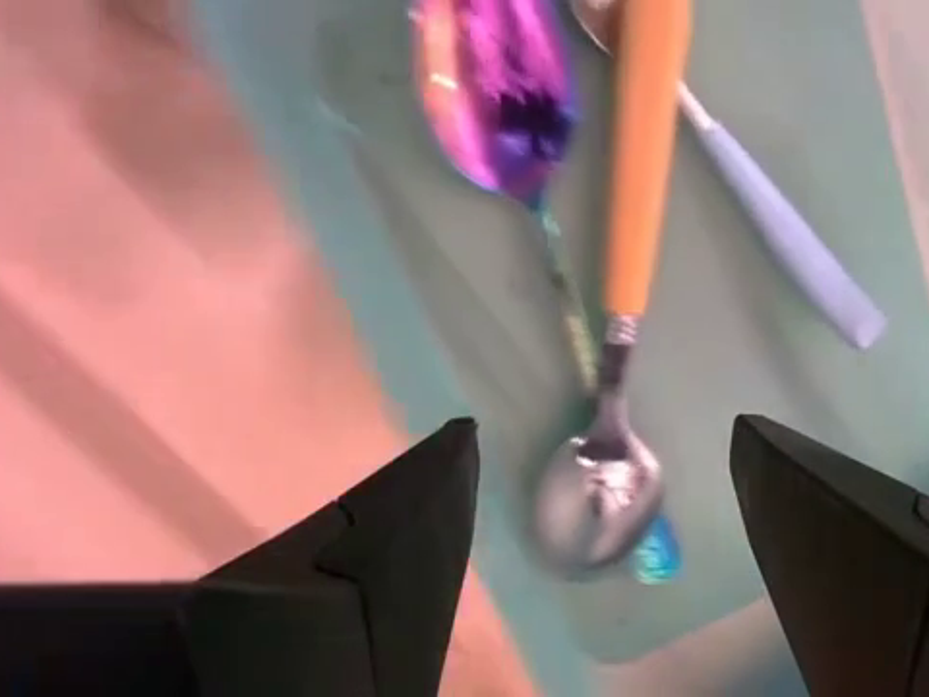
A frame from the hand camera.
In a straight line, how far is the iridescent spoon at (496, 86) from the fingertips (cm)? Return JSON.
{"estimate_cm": 11.5}
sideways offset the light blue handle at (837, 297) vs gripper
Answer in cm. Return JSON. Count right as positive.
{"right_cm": 8.4}
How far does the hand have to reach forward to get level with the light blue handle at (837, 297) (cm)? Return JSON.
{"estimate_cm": 11.2}
